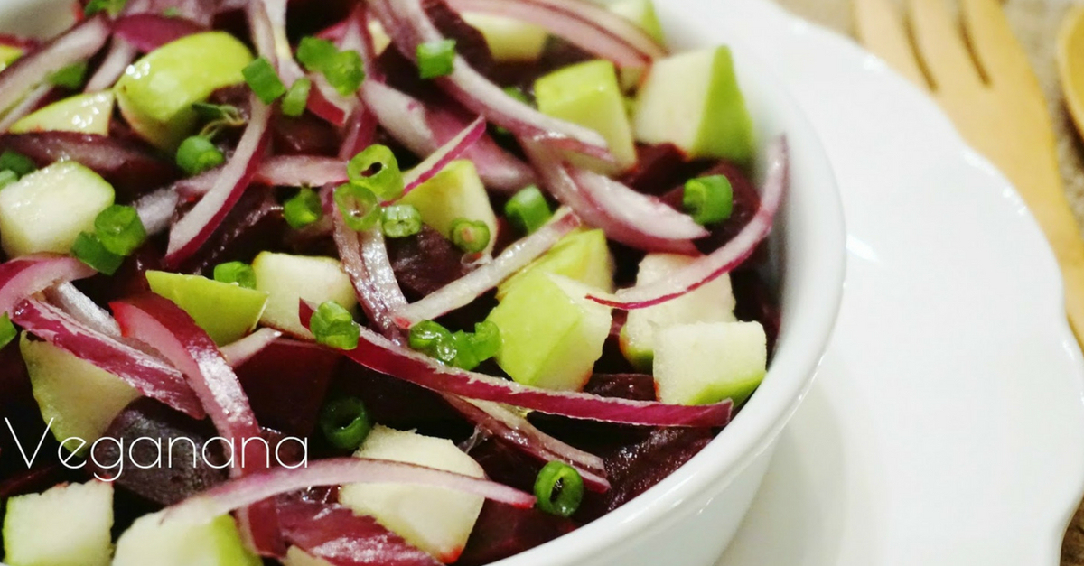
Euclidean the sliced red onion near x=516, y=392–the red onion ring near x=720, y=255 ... 4.4 cm
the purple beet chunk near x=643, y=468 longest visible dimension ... 2.2 cm
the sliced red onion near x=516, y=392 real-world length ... 6.0 cm
